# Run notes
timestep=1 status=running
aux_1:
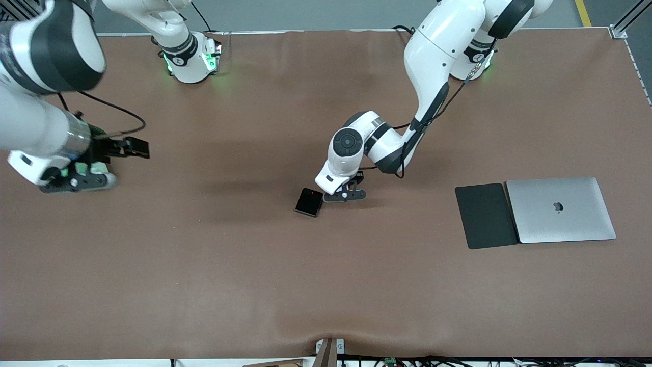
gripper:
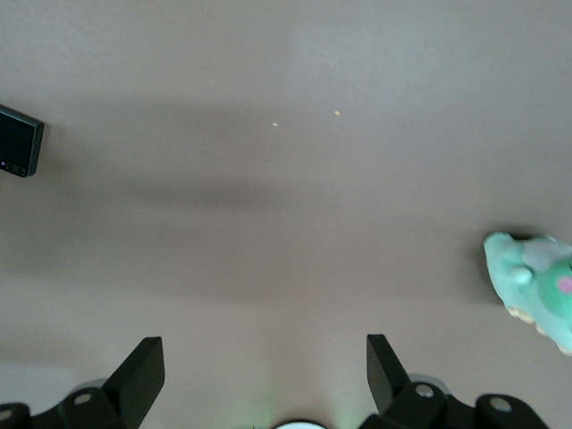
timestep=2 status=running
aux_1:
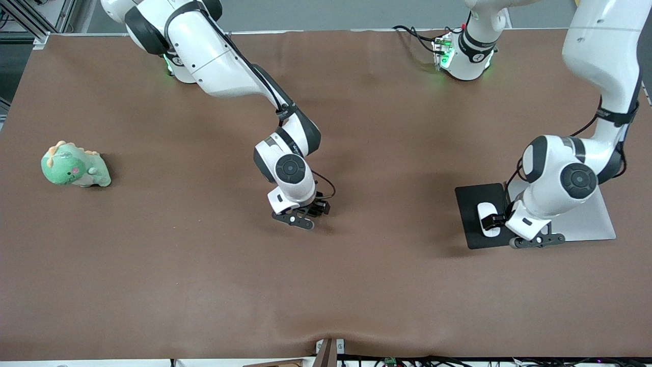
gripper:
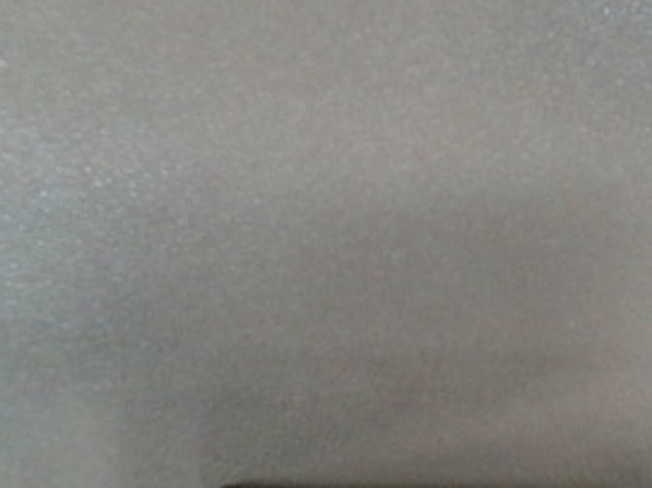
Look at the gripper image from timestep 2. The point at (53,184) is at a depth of 147mm.
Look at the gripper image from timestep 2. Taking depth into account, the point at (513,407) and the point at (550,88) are 48mm apart.
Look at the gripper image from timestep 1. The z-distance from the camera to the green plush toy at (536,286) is 418mm.
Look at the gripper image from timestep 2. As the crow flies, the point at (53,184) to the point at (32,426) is 38mm.
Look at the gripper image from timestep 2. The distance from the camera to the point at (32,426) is 153mm.
